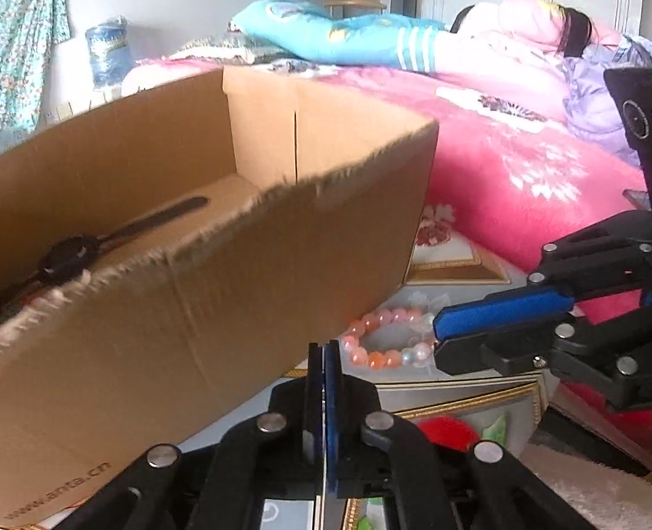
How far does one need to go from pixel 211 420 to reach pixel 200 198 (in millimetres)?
210

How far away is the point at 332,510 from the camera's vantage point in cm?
12.8

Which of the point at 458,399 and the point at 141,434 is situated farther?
the point at 458,399

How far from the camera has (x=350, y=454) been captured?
0.235 ft

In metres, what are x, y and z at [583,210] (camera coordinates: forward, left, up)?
(0.270, -0.254, 0.055)

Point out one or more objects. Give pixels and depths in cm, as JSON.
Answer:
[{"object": "person", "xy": [542, 32], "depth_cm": 62.9}, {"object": "pink blanket", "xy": [514, 162], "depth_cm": 32.2}, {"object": "brown cardboard box", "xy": [182, 252], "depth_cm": 9.2}, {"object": "black watch", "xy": [63, 258], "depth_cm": 22.1}]

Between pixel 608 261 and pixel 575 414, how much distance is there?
319 mm

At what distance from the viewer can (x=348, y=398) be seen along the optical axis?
0.089 metres

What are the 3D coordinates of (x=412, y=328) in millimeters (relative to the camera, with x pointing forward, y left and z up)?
(206, -53, -39)

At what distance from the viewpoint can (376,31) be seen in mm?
615

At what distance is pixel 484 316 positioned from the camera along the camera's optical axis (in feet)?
0.411

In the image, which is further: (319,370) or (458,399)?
(458,399)

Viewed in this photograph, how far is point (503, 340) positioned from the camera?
106mm

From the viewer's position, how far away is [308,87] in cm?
21.4

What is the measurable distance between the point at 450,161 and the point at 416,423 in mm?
278

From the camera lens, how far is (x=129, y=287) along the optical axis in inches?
3.32

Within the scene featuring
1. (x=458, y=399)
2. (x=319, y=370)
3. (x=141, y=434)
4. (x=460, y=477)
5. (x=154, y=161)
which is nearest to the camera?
(x=460, y=477)

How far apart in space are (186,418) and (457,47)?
72.7 cm
